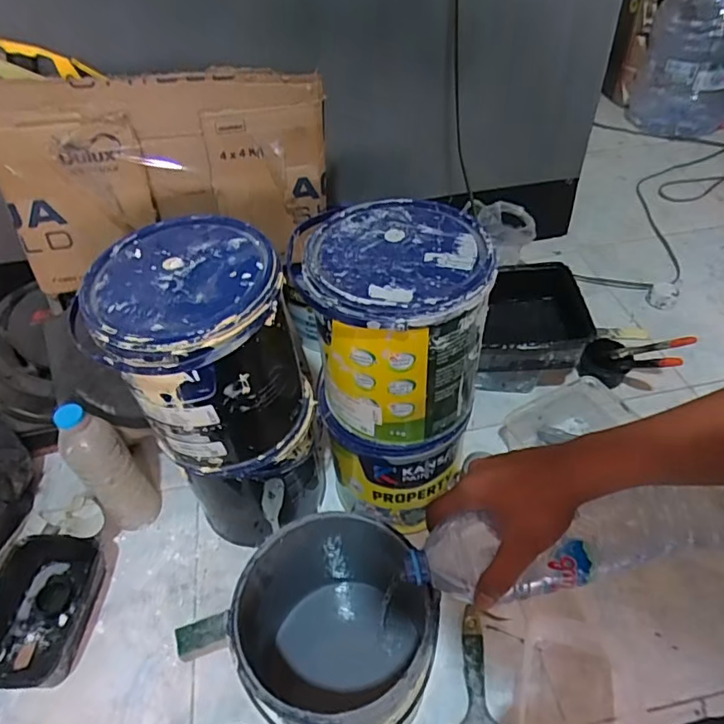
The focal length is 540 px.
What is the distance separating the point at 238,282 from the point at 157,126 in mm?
285

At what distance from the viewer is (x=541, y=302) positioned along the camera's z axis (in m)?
0.913

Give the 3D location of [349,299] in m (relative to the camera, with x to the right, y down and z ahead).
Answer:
(-0.010, -0.054, 0.465)

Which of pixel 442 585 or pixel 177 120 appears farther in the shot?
pixel 177 120

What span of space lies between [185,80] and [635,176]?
1.119 meters

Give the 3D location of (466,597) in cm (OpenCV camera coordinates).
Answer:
(9.2, 20.7, 47.3)

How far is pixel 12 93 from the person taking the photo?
0.578m

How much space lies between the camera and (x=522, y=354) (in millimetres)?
777

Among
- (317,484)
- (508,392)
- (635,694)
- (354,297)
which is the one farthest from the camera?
(508,392)

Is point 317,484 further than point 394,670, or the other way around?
point 317,484

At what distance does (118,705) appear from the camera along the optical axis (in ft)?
1.986

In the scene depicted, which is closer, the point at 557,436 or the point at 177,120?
the point at 177,120

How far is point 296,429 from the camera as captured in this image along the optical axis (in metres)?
0.609

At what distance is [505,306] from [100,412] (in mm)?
641

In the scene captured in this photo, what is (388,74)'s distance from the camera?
2.793ft

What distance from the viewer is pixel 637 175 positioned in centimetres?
131.3

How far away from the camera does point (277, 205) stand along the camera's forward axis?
72.3cm

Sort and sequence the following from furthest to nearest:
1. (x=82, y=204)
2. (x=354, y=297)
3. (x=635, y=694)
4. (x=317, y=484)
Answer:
(x=317, y=484)
(x=82, y=204)
(x=635, y=694)
(x=354, y=297)

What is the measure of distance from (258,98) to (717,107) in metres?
1.344

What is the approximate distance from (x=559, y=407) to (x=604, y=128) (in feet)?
3.290

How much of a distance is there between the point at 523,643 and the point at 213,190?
0.665 m

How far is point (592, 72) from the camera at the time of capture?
1178mm

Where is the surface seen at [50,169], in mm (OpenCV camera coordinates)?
(-354, -219, 613)
